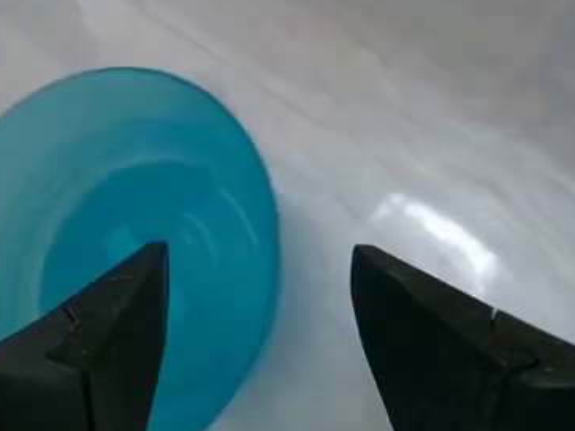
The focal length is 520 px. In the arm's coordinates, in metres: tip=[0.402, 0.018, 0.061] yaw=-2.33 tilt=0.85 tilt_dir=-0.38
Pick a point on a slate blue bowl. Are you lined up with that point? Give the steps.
Slate blue bowl: at (116, 165)
Going straight down, the gripper lands at: (329, 313)
Gap right in the image ≈ -0.067 m
Gap up in the image ≈ 0.052 m
Image right, in the arm's axes = (cos(yaw), sin(yaw)) = (cos(-2.33), sin(-2.33)) = (-0.688, -0.725)
Image up, in the arm's axes = (-sin(yaw), cos(yaw)) = (0.725, -0.688)
Move = gap right × image right + gap up × image up = -0.067 × (-0.688, -0.725) + 0.052 × (0.725, -0.688) = (0.084, 0.013) m
Target = tip + move = (0.402, 0.018) + (0.084, 0.013) = (0.486, 0.031) m
Distance to move = √(0.084² + 0.013²) = 0.085 m
Lined up (within 0.02 m)? 0.085 ≥ 0.02, so no
